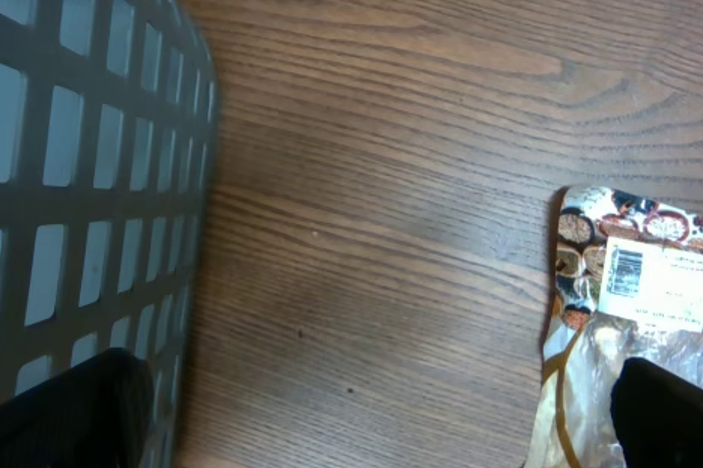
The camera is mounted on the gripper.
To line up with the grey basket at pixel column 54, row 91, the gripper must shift left.
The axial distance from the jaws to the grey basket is 0.056 m.
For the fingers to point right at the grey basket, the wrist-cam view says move up.
